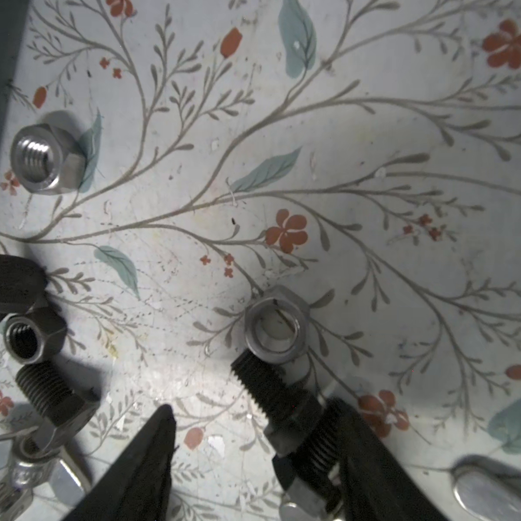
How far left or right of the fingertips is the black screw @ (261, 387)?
0.3 cm to the right
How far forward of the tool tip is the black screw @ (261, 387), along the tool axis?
1.3 cm
